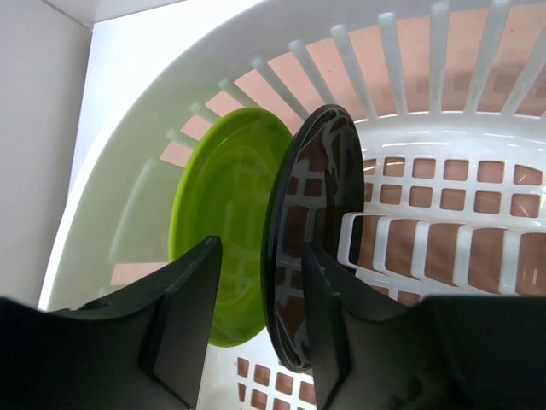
Is the lime green plate seen at 230,172 within a radius of 1.5 in around the gripper fingertips? Return a boolean. Answer: False
What is the fingertip distance to the glossy black plate seen at 319,185? Answer: About 2.3 in.
